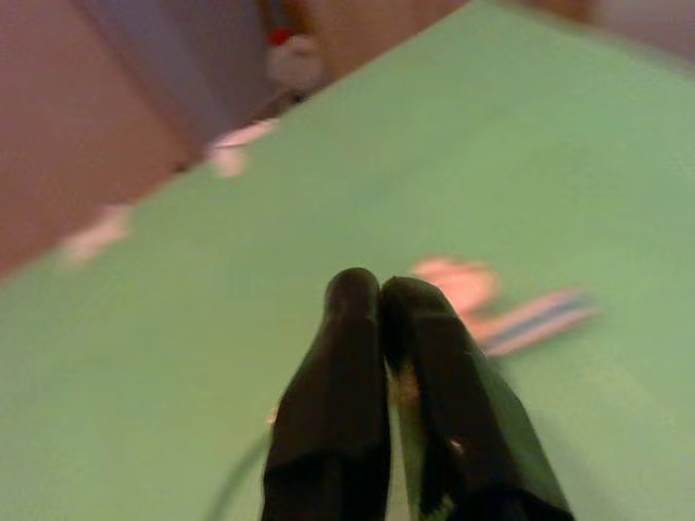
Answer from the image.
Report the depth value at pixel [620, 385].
16.1 centimeters
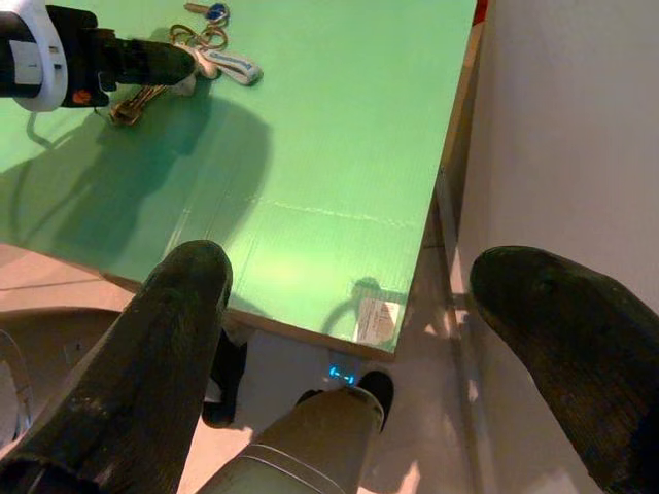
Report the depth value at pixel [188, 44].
33.9 centimeters
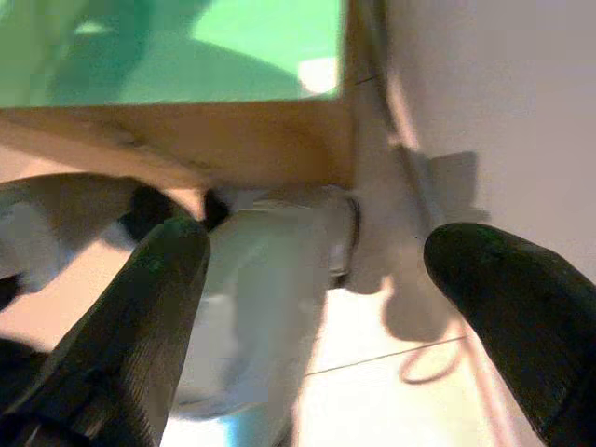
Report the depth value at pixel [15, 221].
33.1 centimeters
